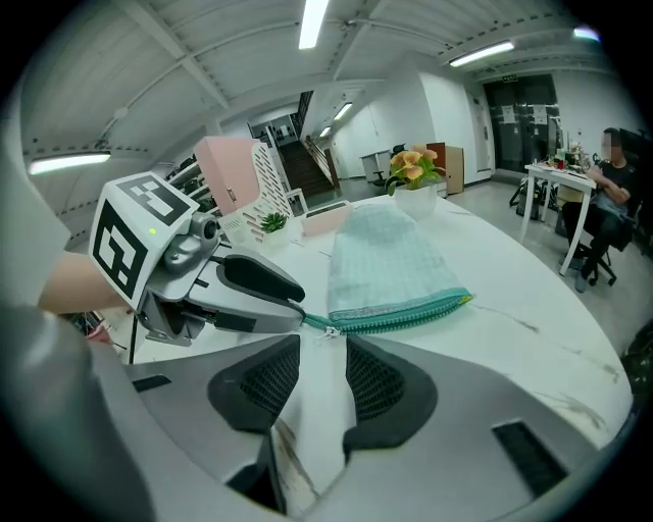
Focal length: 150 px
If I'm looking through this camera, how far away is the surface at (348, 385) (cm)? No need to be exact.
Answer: about 10 centimeters
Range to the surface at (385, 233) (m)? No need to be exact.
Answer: about 0.20 meters
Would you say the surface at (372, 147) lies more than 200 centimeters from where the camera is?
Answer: yes
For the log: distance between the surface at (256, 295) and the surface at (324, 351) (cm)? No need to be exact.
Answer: about 8 centimeters
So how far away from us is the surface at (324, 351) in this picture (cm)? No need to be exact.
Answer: about 13 centimeters
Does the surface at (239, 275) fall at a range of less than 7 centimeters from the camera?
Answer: no
